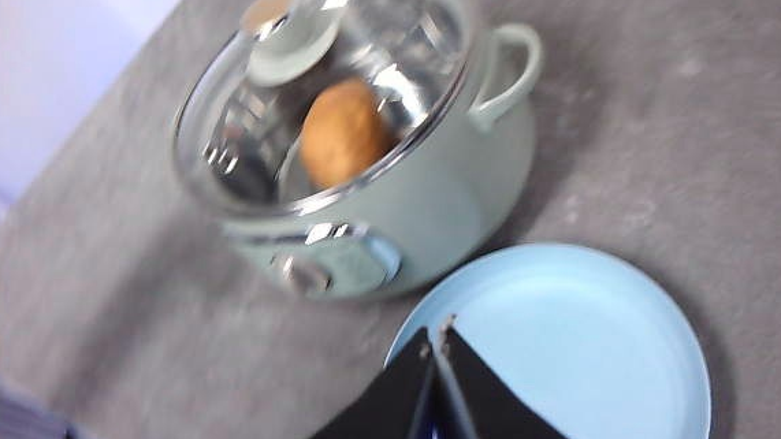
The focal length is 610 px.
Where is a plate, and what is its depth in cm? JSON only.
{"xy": [584, 338], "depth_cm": 38.7}
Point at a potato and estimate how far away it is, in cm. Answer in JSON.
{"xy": [345, 136], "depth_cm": 43.7}
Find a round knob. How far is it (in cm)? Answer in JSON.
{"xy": [305, 276], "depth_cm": 40.1}
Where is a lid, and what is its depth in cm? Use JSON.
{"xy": [387, 21], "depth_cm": 48.0}
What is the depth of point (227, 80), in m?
0.486
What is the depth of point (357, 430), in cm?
8.7
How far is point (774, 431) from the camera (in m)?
0.323
